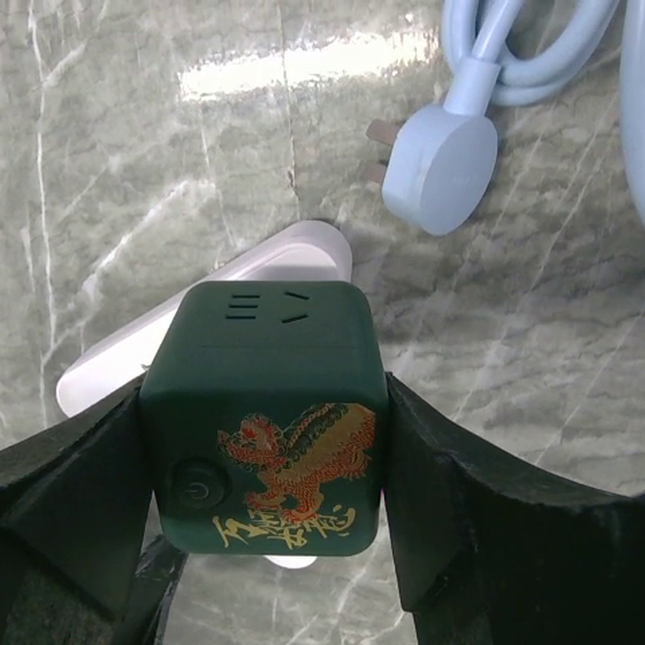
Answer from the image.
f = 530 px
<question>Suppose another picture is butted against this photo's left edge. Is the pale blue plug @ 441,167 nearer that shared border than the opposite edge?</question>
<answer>No.</answer>
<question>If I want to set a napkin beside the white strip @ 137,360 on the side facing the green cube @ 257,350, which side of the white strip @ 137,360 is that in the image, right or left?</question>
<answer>Right.</answer>
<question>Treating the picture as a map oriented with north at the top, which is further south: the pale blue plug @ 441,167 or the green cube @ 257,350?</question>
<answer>The green cube.</answer>
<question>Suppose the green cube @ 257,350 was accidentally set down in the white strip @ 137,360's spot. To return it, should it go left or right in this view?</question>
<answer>Right.</answer>
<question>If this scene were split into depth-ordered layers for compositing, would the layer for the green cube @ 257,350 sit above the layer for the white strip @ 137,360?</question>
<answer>Yes.</answer>
